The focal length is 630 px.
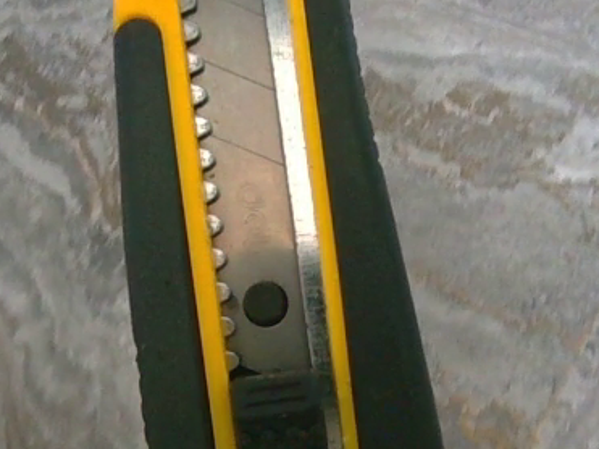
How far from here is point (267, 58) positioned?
0.081 metres

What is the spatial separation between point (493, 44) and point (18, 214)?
21.9 cm

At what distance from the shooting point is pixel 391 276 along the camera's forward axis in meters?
0.075

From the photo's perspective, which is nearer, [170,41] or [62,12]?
[170,41]

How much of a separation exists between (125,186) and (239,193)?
0.046ft

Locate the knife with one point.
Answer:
[263, 289]

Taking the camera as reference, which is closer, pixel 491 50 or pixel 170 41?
pixel 170 41

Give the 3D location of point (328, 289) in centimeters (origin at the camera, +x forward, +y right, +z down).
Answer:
(7.5, 0.3, 0.8)

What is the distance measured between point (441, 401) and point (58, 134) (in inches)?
8.14

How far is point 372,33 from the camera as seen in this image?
11.19 inches

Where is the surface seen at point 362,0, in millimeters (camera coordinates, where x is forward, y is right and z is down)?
(292, 28, -101)

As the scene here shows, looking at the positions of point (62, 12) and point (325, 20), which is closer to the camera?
point (325, 20)

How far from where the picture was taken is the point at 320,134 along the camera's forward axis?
0.078m

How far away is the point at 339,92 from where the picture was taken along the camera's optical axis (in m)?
0.078

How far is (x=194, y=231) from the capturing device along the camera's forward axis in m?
0.077

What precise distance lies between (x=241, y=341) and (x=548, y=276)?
6.99 inches

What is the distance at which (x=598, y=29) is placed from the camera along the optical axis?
263 mm

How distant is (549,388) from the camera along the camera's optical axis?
8.28 inches
